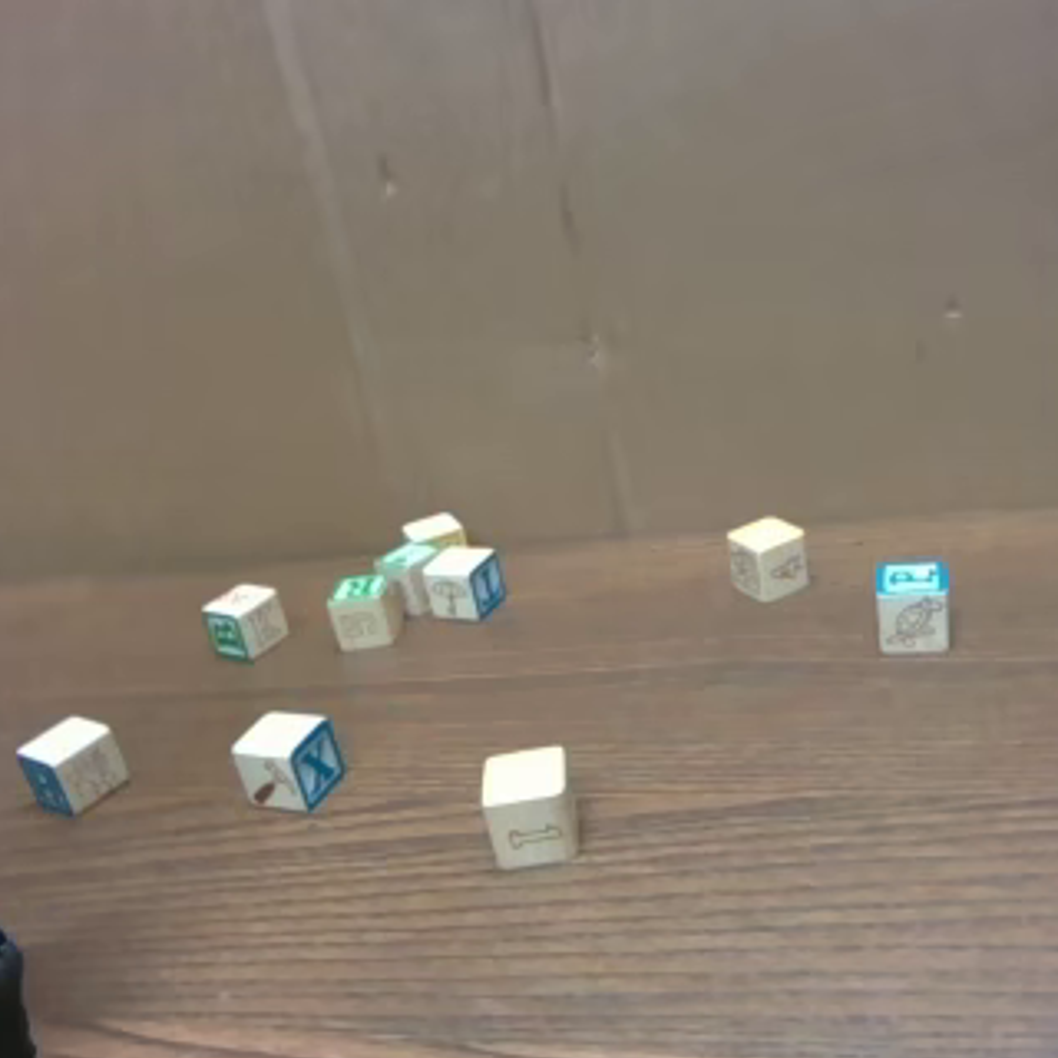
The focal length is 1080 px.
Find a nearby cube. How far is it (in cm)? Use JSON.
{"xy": [527, 805], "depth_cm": 38.8}
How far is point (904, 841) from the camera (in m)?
0.375
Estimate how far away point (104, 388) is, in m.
0.701
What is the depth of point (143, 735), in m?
0.526
